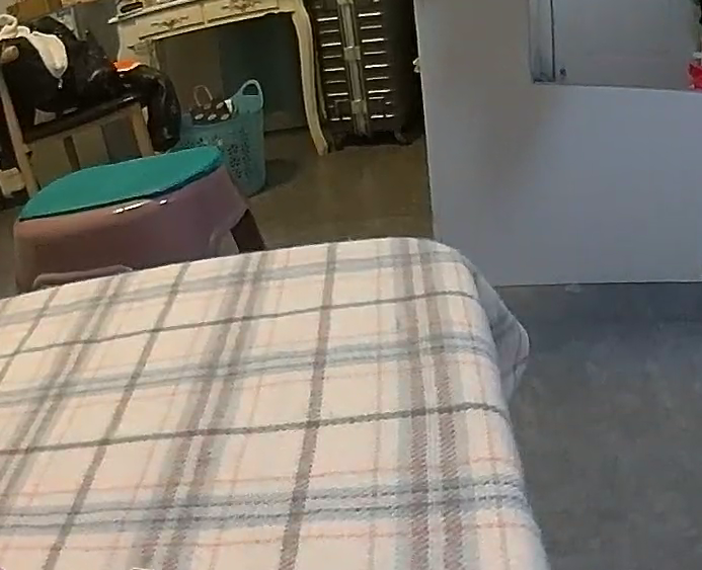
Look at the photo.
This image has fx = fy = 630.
**What's the depth of the surface at (68, 47) in this frame? Roughly is fine.**
1.8 meters

**For the surface at (334, 47) and the surface at (637, 84), whose distance to the camera is larger?**
The surface at (334, 47)

**Estimate the distance from the camera to the surface at (0, 215). Roughly is fine.**
2.6 meters

